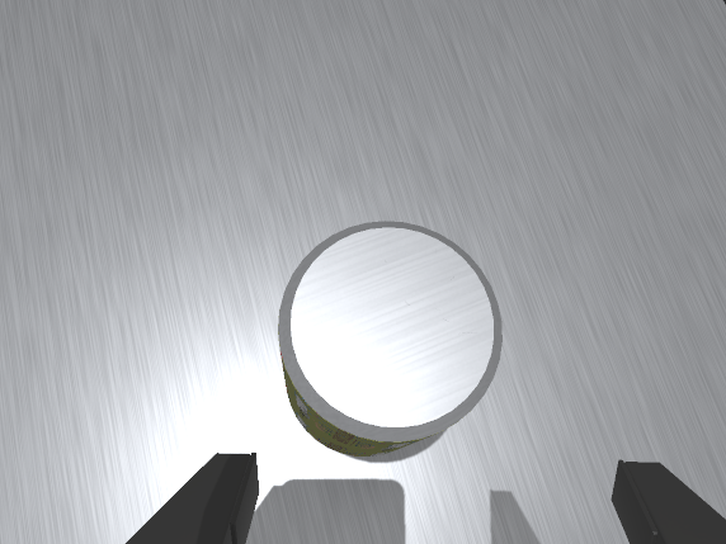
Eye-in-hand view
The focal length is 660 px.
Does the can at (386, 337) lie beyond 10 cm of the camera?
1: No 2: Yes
2: Yes
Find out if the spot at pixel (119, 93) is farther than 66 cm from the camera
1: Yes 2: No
2: No
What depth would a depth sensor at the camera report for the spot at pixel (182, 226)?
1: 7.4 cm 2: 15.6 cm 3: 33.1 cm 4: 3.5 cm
3: 33.1 cm
